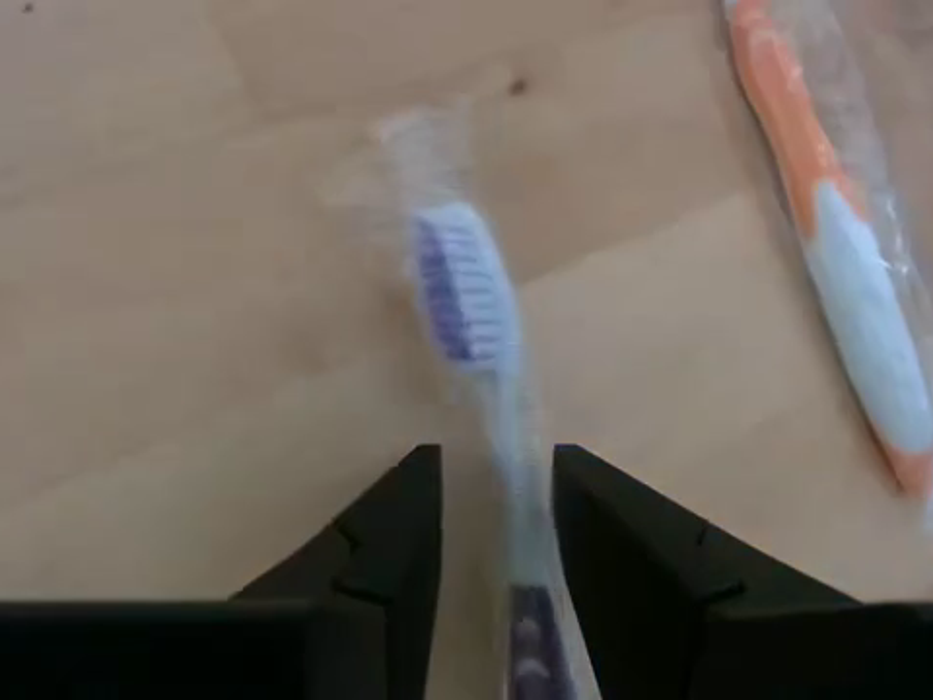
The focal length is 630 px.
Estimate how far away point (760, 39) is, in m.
0.150
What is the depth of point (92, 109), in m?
0.108
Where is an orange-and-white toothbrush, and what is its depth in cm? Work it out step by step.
Position in the image: (846, 263)
Opposite edges: (805, 256), (873, 231)
Span in pixels = sqrt((873 - 805)^2 + (256 - 231)^2) = 72 px
Physical span: about 1.6 cm
Distance from the camera = focal length * physical span / span in pixels = 630 * 1.6 / 72 = 14.0 cm
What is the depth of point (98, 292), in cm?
10.2
